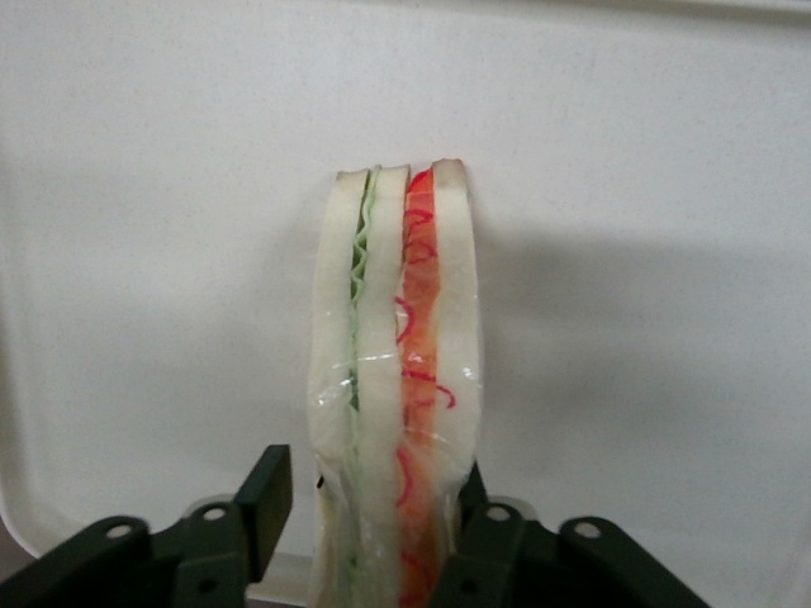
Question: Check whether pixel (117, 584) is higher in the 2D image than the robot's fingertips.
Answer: no

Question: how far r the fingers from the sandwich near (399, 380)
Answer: roughly 42 millimetres

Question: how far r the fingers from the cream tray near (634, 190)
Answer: roughly 133 millimetres

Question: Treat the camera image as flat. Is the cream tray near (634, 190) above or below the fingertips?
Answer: above

